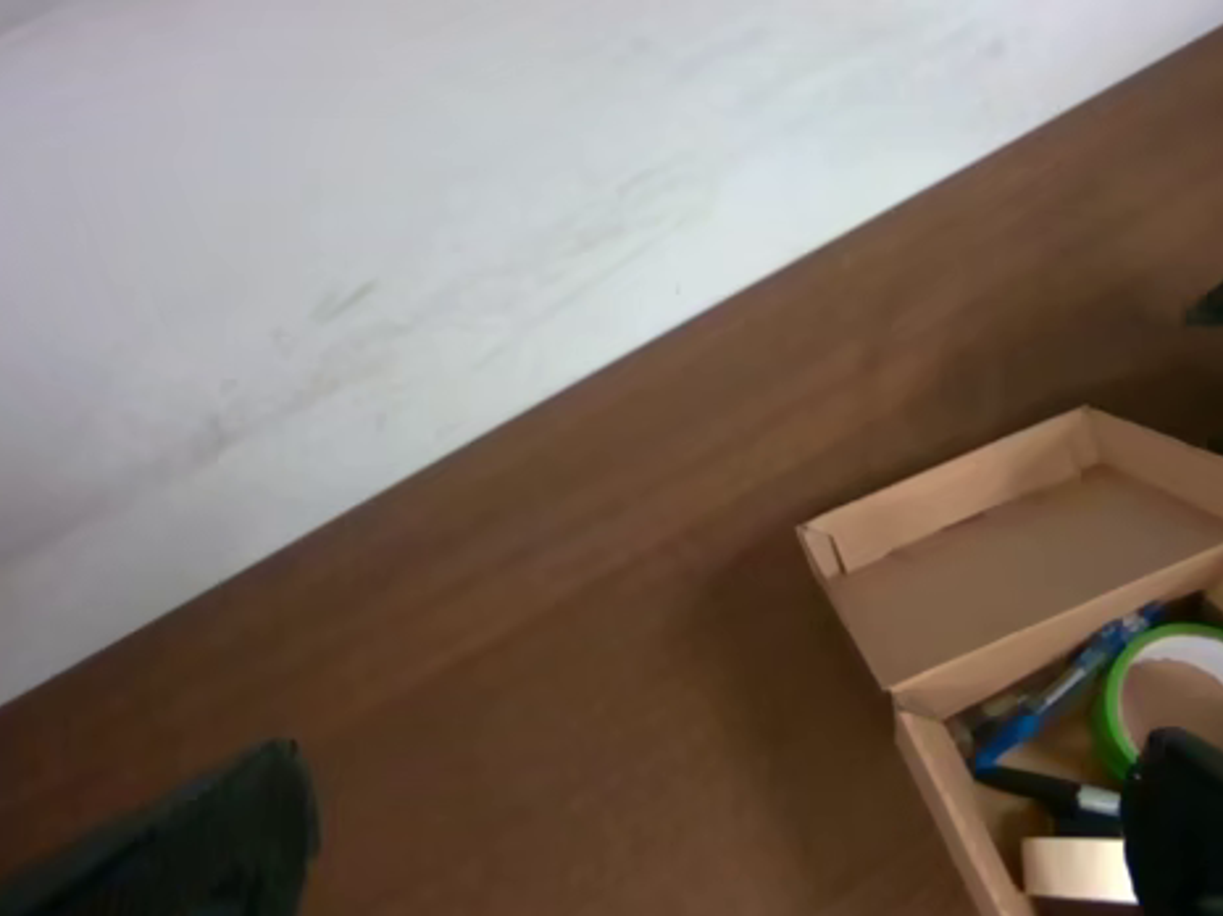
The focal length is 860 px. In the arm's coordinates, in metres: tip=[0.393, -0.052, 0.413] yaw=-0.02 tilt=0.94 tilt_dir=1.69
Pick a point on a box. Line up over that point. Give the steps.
Box: at (1077, 525)
Going straight down, the gripper lands at: (867, 885)
Error right in the image ≈ 0.133 m
Error up in the image ≈ 0.187 m
Image right, in the arm's axes = (cos(yaw), sin(yaw)) = (cos(-0.02), sin(-0.02)) = (1.000, -0.020)
Image up, in the arm's axes = (-sin(yaw), cos(yaw)) = (0.020, 1.000)
Move = error right · image right + error up · image up = 0.133 · (1.000, -0.020) + 0.187 · (0.020, 1.000) = (0.137, 0.184) m
Goal = tip + move = (0.393, -0.052) + (0.137, 0.184) = (0.530, 0.132) m
Distance to move = √(0.137² + 0.184²) = 0.229 m
Lined up before the move (within 0.02 m)? 0.229 ≥ 0.02, so no
